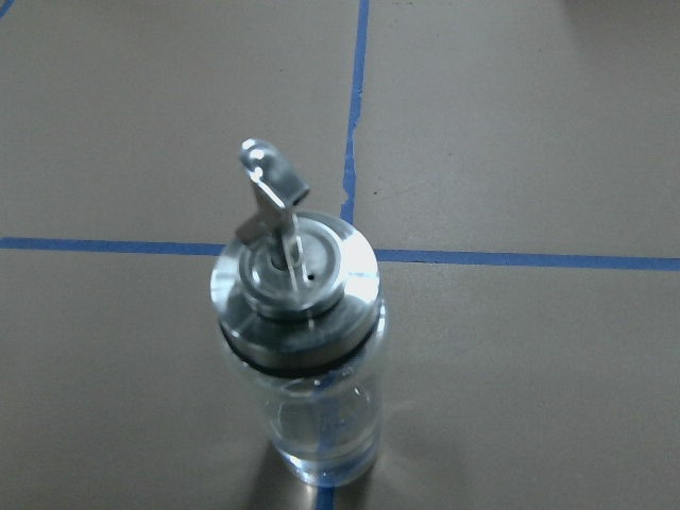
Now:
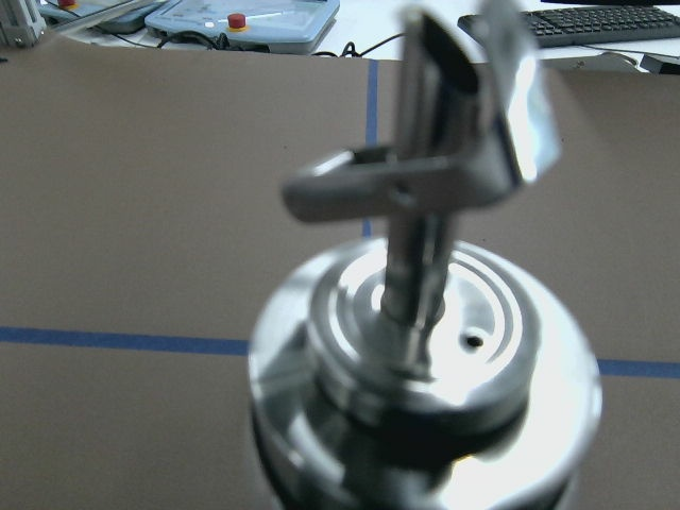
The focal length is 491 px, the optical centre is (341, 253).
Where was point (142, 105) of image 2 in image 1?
[152, 32]
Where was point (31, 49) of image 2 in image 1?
out of view
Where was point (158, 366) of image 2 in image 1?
[185, 266]
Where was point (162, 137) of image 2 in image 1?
[172, 65]
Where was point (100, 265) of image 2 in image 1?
[132, 187]
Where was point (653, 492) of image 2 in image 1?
[548, 351]
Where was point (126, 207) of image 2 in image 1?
[148, 135]
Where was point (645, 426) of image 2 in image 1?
[553, 305]
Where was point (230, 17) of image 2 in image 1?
out of view
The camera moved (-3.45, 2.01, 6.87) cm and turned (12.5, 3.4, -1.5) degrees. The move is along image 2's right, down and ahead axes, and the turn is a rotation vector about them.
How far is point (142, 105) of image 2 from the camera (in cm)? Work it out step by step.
In image 1: (152, 32)
Lens distortion: small
Without the rotation = (152, 32) rotated by (-12.5, -3.4, 1.5) degrees = (137, 143)
Parallax in y = 143 - 105 = 38 px
Pixels from centre = 143 - 253 = -110 px
Depth = (focal length · move down - pixels from centre · move ahead) / parallax = (491 · 2.01 - (-110) · 6.87) / 38 = (986.91 - (-755.7)) / 38 = 1742.61 / 38 = 45.9 cm
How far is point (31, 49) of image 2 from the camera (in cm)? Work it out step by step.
In image 1: out of view, so can't triangulate
Depth ≈ 54.6 cm
